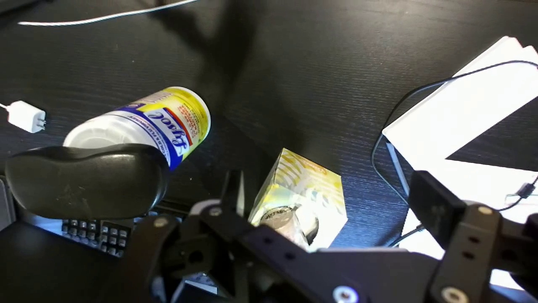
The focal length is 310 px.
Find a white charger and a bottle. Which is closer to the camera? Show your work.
White charger: at (27, 117), depth ≈ 55.0 cm
Bottle: at (173, 122), depth ≈ 38.7 cm
Depths: 38.7 < 55.0
Answer: bottle
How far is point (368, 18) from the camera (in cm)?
43.6
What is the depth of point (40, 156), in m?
0.296
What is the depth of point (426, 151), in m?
0.492
